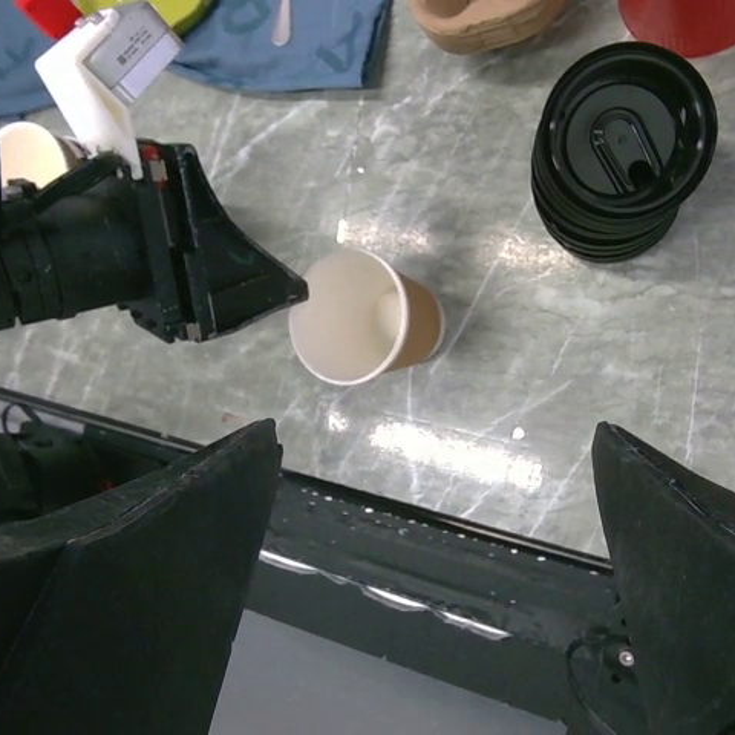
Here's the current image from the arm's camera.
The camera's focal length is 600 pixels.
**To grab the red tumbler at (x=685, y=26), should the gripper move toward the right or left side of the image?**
right

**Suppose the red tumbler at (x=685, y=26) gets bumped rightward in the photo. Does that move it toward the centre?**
no

